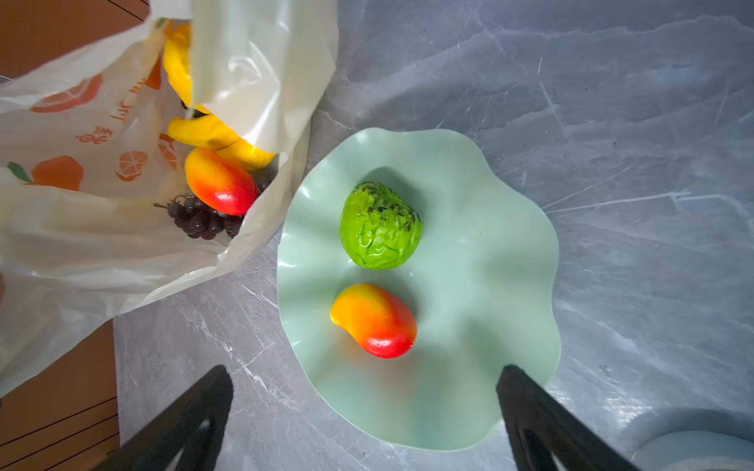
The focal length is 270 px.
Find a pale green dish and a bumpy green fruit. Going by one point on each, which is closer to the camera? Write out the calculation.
Pale green dish: pixel (472, 283), depth ≈ 22.6 cm
Bumpy green fruit: pixel (381, 224), depth ≈ 20.1 cm
Depths: 20.1 < 22.6
Answer: bumpy green fruit
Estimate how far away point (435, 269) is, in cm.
24.3
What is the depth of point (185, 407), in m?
0.07
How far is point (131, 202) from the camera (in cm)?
30.7
